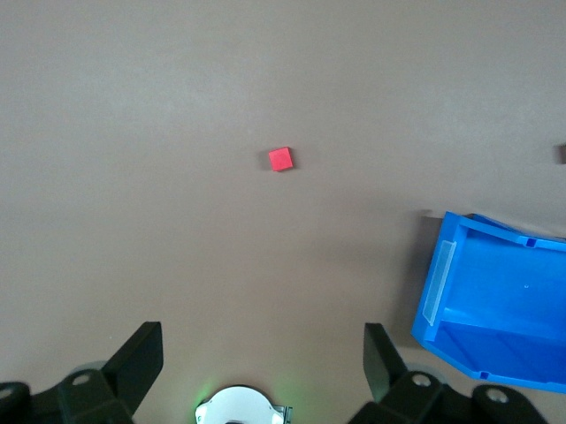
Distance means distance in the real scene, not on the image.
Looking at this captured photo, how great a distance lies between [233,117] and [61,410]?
0.547m

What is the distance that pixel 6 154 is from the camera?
619mm

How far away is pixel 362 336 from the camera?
0.669 m

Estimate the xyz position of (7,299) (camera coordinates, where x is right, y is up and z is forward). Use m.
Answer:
(-0.555, -0.168, 0.678)

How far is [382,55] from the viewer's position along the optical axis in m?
0.563

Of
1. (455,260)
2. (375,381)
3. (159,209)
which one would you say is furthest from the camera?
(159,209)

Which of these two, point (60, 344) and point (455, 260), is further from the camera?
point (60, 344)

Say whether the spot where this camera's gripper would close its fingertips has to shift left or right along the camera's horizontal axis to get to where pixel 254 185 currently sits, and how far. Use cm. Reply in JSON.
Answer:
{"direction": "left", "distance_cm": 4.6}

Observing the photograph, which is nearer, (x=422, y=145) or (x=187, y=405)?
(x=422, y=145)

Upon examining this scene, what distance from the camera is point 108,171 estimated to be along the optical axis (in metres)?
0.619

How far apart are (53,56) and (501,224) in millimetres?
816

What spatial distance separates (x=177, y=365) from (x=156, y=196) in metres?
0.348

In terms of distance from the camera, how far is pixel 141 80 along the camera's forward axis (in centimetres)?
58.4

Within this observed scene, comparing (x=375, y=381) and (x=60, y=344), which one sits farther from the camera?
(x=60, y=344)

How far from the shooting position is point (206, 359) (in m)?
0.691

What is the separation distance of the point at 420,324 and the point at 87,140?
2.263 feet

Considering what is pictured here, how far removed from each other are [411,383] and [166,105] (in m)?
0.597

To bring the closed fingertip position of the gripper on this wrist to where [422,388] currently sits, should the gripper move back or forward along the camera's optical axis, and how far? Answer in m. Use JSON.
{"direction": "back", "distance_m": 0.063}

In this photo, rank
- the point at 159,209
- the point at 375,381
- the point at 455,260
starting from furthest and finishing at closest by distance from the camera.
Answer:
the point at 159,209 → the point at 455,260 → the point at 375,381

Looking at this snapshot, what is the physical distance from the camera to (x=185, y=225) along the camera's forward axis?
0.634 meters

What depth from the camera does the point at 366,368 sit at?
148 mm

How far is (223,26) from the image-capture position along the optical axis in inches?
22.11

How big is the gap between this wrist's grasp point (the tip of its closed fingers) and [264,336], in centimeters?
54.2

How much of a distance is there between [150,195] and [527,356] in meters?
0.730

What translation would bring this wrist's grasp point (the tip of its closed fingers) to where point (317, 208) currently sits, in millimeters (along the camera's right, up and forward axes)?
(67, 76, 456)

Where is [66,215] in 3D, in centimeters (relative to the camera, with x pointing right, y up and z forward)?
(-41.1, 0.0, 63.9)

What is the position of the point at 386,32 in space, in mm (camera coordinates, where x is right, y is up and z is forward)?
(164, 300, 555)
